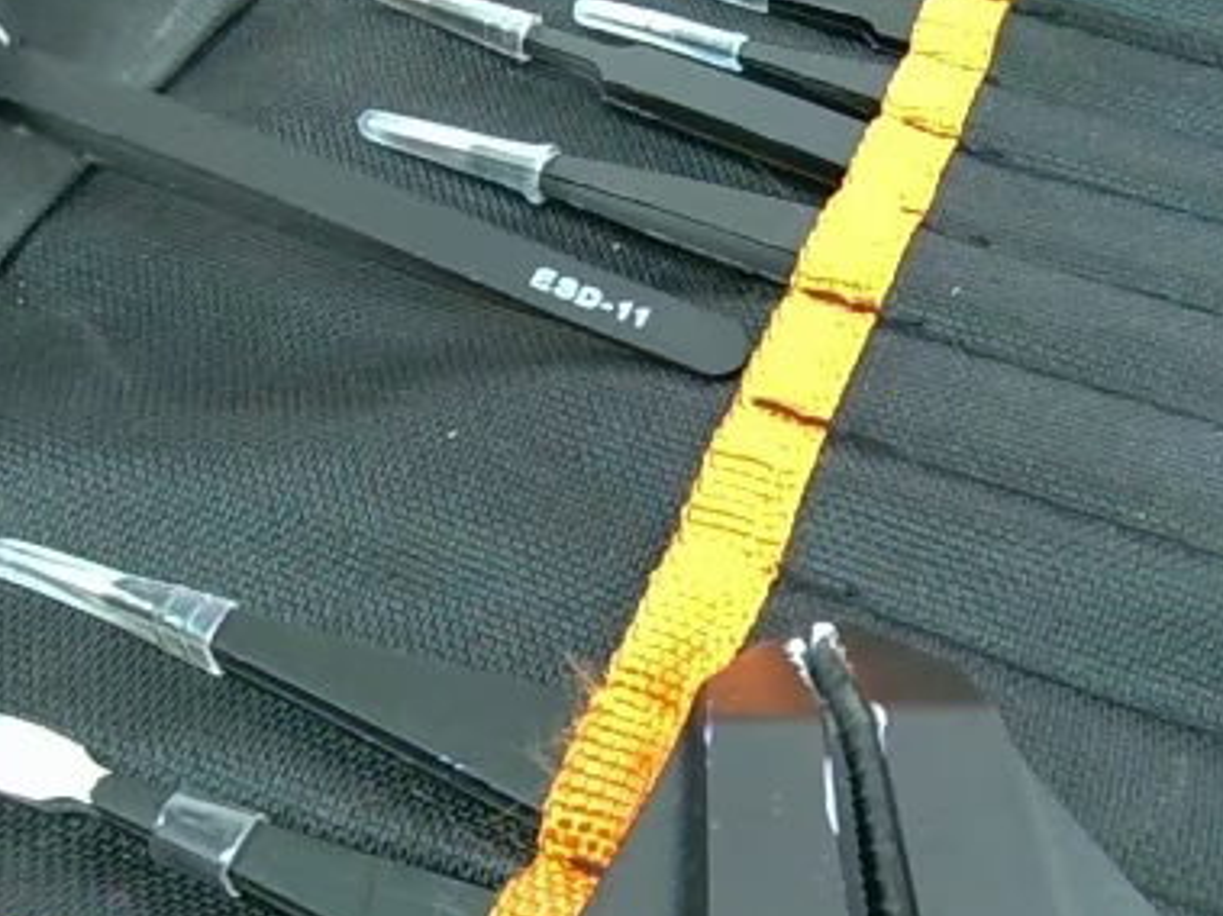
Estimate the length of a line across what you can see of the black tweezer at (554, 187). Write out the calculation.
Real size ≈ 5.2 cm
Opposite edges: (386, 147), (800, 246)
Size in pixels = √((800 - 386)² + (246 - 147)²) = 426 px
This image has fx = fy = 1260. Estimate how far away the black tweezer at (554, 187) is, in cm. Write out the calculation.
Distance from the camera = focal length × real size / size in pixels = 1260 × 5.2 / 426 = 15.4 cm
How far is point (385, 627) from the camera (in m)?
0.119
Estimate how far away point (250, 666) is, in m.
0.114
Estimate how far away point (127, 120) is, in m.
0.141
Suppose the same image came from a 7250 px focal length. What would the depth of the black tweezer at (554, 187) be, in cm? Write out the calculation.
Distance from the camera = focal length × real size / size in pixels = 7250 × 5.2 / 426 = 88.5 cm
